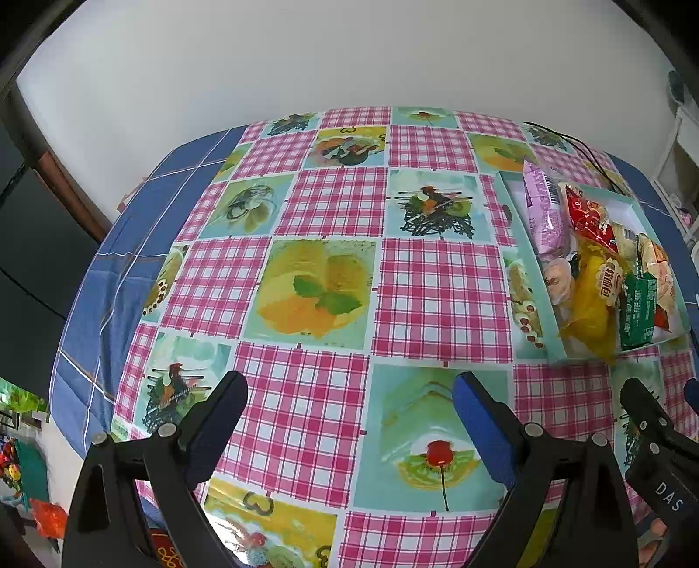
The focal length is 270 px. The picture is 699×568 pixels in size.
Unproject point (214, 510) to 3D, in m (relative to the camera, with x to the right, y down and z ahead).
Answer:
(-0.116, 0.183, 0.157)

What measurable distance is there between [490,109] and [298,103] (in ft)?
1.286

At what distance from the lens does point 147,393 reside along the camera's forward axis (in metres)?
0.223

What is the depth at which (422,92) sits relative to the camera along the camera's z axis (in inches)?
15.14

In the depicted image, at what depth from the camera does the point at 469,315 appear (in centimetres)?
22.2

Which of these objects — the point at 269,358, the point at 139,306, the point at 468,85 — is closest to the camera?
the point at 269,358

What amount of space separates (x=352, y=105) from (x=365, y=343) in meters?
0.471

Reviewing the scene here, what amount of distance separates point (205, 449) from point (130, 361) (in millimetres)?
290

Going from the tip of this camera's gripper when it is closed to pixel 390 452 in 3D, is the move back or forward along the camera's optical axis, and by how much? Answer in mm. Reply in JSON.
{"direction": "forward", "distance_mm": 43}

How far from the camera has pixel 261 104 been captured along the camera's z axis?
1.470 feet

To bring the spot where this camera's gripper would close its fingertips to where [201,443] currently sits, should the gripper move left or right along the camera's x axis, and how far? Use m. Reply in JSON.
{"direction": "left", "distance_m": 0.045}

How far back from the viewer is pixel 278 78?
392 millimetres

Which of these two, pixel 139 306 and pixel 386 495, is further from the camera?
pixel 139 306

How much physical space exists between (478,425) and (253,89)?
0.647m

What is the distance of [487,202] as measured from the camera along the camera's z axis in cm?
28.2

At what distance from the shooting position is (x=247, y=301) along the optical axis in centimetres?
26.1

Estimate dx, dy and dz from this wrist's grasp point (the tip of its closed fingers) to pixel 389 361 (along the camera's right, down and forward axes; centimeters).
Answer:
(3.4, 1.5, 8.2)

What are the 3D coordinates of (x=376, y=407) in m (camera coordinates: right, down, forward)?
(0.022, 0.083, 0.194)

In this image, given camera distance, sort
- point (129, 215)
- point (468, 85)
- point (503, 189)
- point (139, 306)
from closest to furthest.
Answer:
1. point (503, 189)
2. point (139, 306)
3. point (468, 85)
4. point (129, 215)

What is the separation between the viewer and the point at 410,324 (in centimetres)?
22.5

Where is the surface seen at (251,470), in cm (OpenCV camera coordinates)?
(-7.9, 13.9, 17.7)

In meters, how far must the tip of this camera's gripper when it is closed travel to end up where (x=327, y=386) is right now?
0.087

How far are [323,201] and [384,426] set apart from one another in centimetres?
26.0

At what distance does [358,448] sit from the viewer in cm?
17.9

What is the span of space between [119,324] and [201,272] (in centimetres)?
15.9

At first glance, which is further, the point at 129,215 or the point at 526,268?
the point at 129,215

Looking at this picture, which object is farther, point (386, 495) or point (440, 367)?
point (440, 367)
